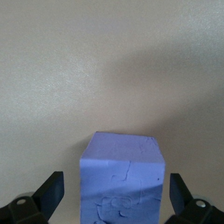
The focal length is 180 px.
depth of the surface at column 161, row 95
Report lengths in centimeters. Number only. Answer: 17.6
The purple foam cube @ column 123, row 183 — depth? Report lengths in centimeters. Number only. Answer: 13.2
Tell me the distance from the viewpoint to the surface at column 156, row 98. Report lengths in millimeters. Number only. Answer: 177
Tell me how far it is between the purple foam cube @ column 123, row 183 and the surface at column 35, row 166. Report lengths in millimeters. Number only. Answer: 116
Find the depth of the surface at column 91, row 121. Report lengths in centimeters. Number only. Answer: 18.8
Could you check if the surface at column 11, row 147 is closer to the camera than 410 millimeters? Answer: Yes
